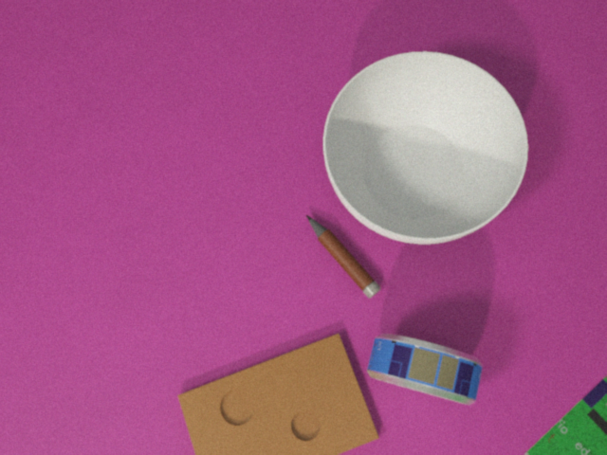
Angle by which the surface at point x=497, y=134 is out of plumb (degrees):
26 deg
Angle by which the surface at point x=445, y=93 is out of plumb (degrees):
31 deg
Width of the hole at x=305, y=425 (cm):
2.4cm
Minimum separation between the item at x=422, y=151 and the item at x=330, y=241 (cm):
3.1cm
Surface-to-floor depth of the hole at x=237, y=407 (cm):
0.3cm
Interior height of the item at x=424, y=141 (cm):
6.9cm
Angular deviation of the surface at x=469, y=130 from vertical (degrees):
42 deg
